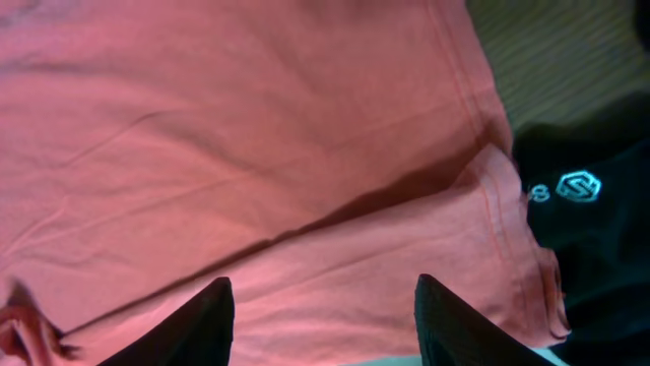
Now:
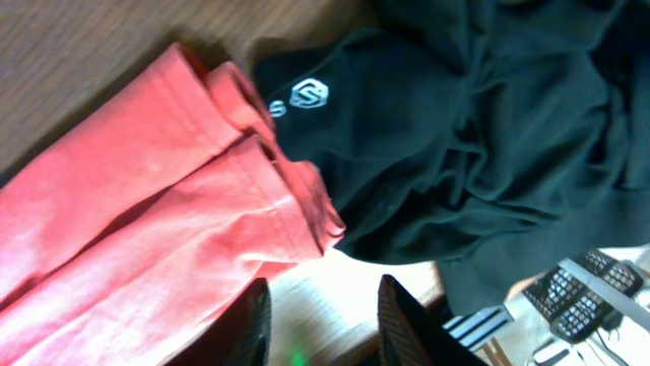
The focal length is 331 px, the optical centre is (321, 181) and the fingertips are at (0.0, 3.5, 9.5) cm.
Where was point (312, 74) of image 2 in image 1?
[588, 168]
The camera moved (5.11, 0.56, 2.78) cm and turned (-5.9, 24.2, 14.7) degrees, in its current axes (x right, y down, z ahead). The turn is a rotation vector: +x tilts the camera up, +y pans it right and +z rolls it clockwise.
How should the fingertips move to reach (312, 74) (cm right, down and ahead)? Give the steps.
In image 1: (588, 168)
Lens distortion: small
Corrected for the turn = (588, 168) rotated by (5.9, -24.2, -14.7) degrees = (398, 100)
Parallax in x = 398 - 312 = 86 px
Pixels from centre = 398 - 321 = 77 px
Depth = (focal length × move right - pixels from centre × move ahead) / parallax = (331 × 5.11 - 77 × 2.78) / 86 = (1691.41 - 214.06) / 86 = 1477.35 / 86 = 17.2 cm
Right of the camera = (x - centre x) × depth / focal length = (312 - 321) × 17.2 / 331 = -0.5 cm
Down from the camera = (y - centre y) × depth / focal length = (74 - 181) × 17.2 / 331 = -5.6 cm
Offset = (right, down, depth) - fingertips = (-0.5, -5.6, 17.2) - (0.0, 3.5, 9.5) = (-0.5, -9.1, 7.7) cm
Between the fingers? no
